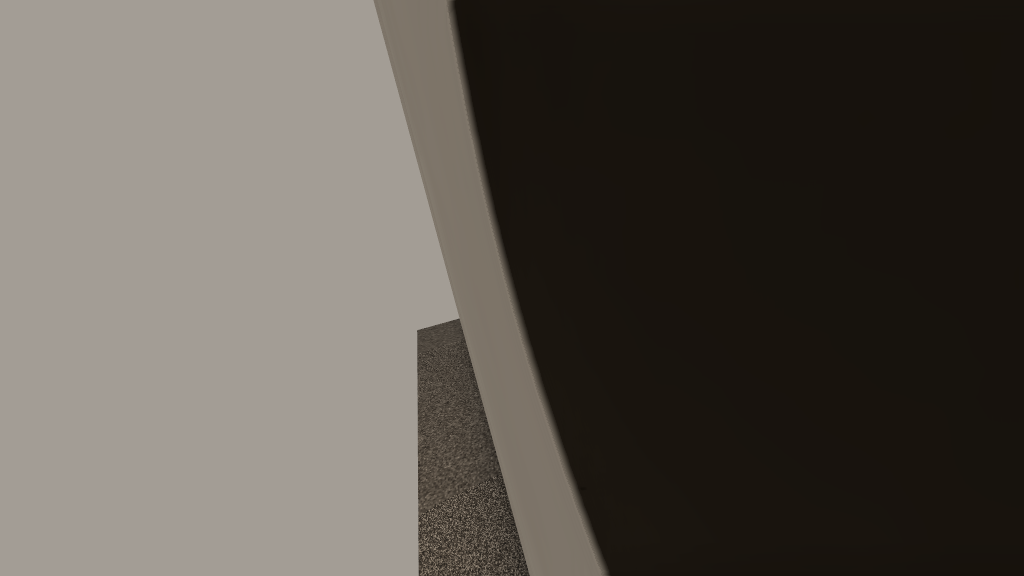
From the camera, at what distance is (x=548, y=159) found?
0.688ft

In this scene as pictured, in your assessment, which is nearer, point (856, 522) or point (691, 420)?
point (856, 522)

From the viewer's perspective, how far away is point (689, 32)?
90mm

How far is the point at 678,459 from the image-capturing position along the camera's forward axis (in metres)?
0.153

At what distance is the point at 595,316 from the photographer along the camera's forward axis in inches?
7.98

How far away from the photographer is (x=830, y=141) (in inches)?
2.60

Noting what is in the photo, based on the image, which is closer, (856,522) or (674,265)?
(856,522)

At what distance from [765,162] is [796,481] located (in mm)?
82

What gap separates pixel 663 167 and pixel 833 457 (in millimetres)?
86

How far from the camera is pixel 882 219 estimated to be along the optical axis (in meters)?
0.062

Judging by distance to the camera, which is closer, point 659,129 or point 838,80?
point 838,80

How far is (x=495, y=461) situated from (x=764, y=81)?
2190 millimetres

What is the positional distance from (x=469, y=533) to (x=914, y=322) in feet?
6.482

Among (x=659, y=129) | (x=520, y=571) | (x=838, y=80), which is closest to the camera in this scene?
(x=838, y=80)

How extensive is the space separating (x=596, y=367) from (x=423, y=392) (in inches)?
106.72

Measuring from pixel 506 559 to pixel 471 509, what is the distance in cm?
30.5

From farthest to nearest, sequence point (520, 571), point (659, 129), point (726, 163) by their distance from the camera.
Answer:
point (520, 571)
point (659, 129)
point (726, 163)

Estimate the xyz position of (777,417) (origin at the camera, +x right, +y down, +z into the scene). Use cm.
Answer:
(7.0, 3.4, 9.5)

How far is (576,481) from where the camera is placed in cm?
38.0

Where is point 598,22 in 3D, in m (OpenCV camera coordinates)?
(0.030, -0.093, 0.126)

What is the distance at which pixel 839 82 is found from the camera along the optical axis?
6.2 centimetres

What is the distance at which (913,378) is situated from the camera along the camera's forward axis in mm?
63

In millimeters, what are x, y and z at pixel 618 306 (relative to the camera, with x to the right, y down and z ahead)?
(50, 9, 171)
